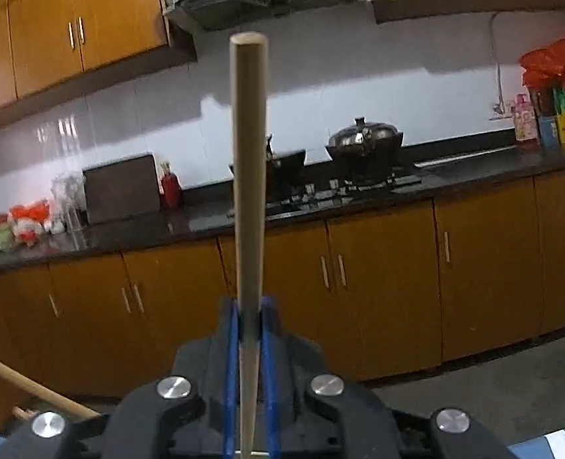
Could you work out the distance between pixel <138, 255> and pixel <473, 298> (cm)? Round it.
It's about 126cm.
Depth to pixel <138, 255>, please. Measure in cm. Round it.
Estimated at 143cm.
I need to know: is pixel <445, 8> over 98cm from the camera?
yes
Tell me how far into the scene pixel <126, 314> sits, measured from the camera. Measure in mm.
About 1496mm.
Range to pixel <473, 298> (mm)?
About 1391mm.
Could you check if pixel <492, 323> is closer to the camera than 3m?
yes
